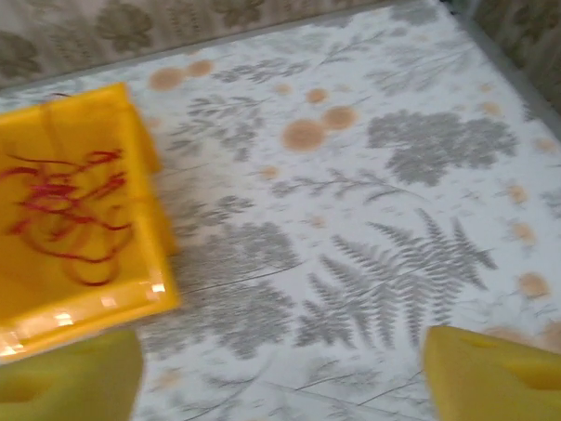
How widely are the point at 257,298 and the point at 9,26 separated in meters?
0.42

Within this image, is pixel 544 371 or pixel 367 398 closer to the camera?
pixel 544 371

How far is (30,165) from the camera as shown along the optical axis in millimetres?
303

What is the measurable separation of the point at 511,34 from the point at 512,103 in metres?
0.14

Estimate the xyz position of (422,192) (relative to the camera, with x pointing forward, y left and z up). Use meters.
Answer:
(0.304, -0.119, 0.015)

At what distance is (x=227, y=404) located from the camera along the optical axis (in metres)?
0.24

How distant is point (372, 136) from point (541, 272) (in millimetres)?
173

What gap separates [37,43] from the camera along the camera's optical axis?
42.2cm

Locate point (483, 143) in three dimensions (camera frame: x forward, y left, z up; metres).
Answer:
(0.324, -0.183, 0.060)

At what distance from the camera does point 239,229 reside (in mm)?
302

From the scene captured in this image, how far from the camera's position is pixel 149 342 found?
0.26 metres

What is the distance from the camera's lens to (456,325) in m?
0.25

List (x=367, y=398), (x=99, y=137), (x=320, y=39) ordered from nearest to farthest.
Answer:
(x=367, y=398)
(x=99, y=137)
(x=320, y=39)

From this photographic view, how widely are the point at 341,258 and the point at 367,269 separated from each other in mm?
21

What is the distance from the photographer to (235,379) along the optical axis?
244 millimetres

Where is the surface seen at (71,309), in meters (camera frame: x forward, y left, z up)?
(0.234, 0.136, -0.065)

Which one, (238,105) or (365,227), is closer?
(365,227)

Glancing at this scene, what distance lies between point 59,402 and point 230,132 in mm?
316

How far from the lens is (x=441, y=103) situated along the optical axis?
353 millimetres

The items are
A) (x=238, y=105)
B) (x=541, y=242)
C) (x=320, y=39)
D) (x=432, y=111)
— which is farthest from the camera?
(x=320, y=39)

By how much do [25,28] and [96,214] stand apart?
0.867 ft

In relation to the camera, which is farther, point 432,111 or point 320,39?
point 320,39

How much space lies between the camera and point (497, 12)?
0.44 metres
